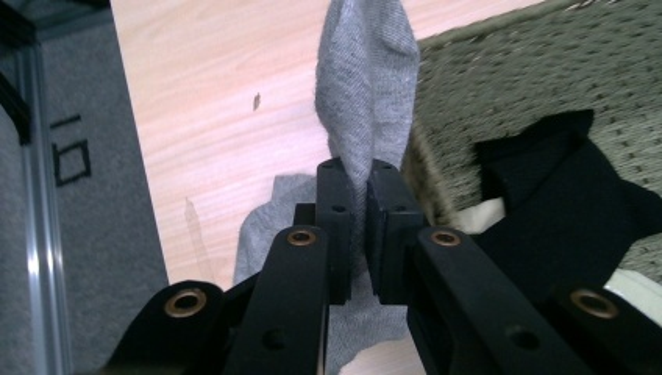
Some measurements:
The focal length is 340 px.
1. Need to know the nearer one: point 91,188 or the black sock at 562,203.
the black sock at 562,203
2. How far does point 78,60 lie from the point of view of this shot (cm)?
roughly 108.7 centimetres
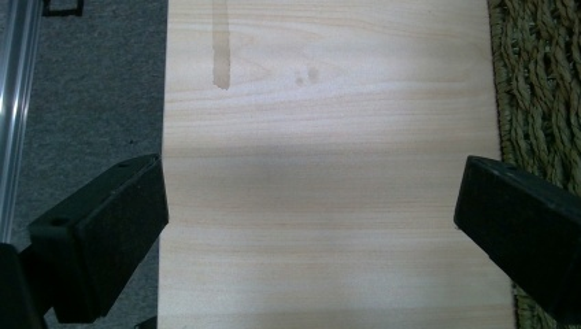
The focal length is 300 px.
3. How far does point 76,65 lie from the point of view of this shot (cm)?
roughly 82.6 centimetres
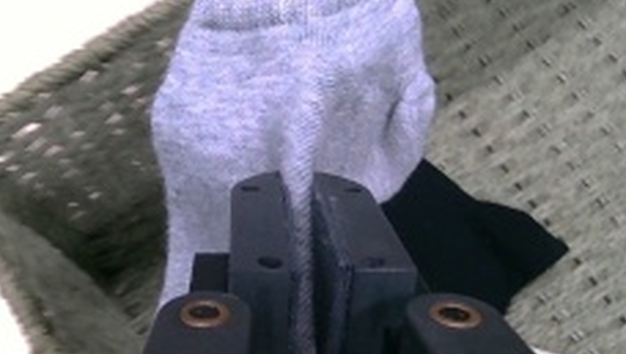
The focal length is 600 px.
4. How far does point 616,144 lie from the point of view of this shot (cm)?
roughly 29.0 centimetres
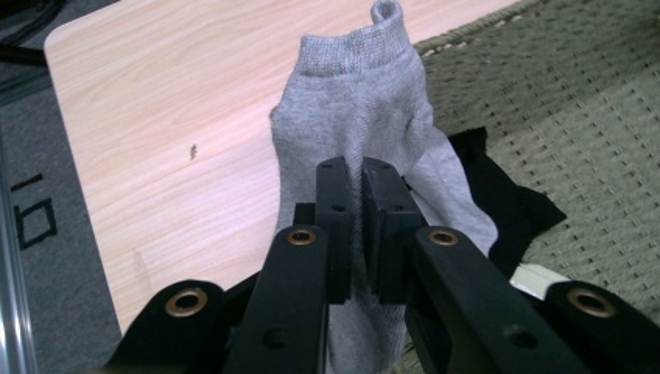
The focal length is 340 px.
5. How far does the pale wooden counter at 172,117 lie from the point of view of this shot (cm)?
roughly 33.9 centimetres
